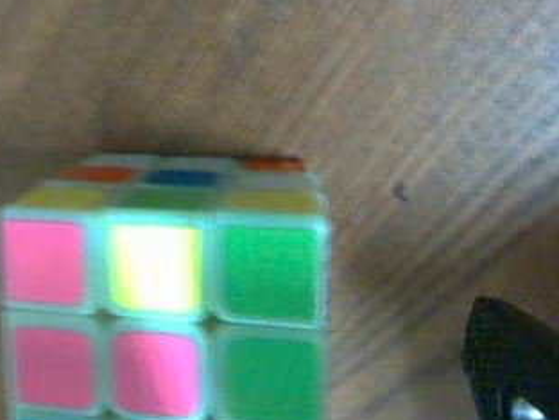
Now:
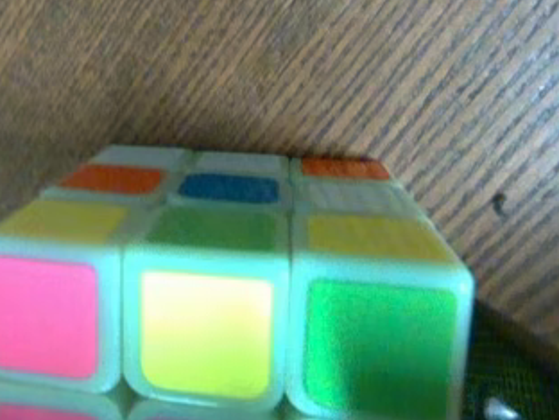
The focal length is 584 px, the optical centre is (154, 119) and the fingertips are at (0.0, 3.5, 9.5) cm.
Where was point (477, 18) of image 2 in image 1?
[375, 49]
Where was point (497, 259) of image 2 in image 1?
[402, 235]
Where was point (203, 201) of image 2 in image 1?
[160, 185]
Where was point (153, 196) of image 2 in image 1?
[125, 183]
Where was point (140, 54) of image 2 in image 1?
[122, 83]
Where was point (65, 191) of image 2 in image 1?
[61, 181]
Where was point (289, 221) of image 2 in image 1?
[218, 194]
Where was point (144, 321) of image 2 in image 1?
[116, 261]
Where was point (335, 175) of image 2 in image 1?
[270, 169]
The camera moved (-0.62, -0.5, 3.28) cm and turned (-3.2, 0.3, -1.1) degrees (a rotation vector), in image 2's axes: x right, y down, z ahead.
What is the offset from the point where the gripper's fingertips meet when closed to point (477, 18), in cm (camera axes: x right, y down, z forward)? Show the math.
Same point in image 1: (375, 49)
Lens distortion: small
Without the rotation = (375, 49) rotated by (3.2, -0.3, 1.1) degrees = (375, 20)
Shift in x = 375 − 477 = -102 px
Pixels from centre = 375 − 154 = 221 px
Depth = (focal length × move right − pixels from centre × move ahead) ÷ shift = (584 × (-0.62) − 221 × 3.28) ÷ (-102) = (-362.08 − 724.88) ÷ (-102) = -1086.96 ÷ (-102) = 10.7 cm
Right of the camera = (x − centre x) × depth ÷ focal length = (477 − 154) × 10.7 ÷ 584 = 5.9 cm
Down from the camera = (y − centre y) × depth ÷ focal length = (18 − 119) × 10.7 ÷ 584 = -1.9 cm
From the fingertips = (right, down, depth) − fingertips = (5.9, -1.9, 10.7) − (0.0, 3.5, 9.5) = (5.9, -5.4, 1.2) cm
Is that point where the fingertips would close? no
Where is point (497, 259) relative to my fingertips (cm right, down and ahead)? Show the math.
Same point in image 1: (402, 235)
Lens distortion: small
Without the rotation = (402, 235) rotated by (3.2, -0.3, 1.1) degrees = (394, 206)
Shift in x = 394 − 497 = -103 px
Pixels from centre = 394 − 154 = 240 px
Depth = (focal length × move right − pixels from centre × move ahead) ÷ shift = (584 × (-0.62) − 240 × 3.28) ÷ (-103) = (-362.08 − 787.2) ÷ (-103) = -1149.28 ÷ (-103) = 11.2 cm
Right of the camera = (x − centre x) × depth ÷ focal length = (497 − 154) × 11.2 ÷ 584 = 6.6 cm
Down from the camera = (y − centre y) × depth ÷ focal length = (259 − 119) × 11.2 ÷ 584 = 2.7 cm
From the fingertips = (right, down, depth) − fingertips = (6.6, 2.7, 11.2) − (0.0, 3.5, 9.5) = (6.6, -0.8, 1.7) cm
Is that point where the fingertips would close? no
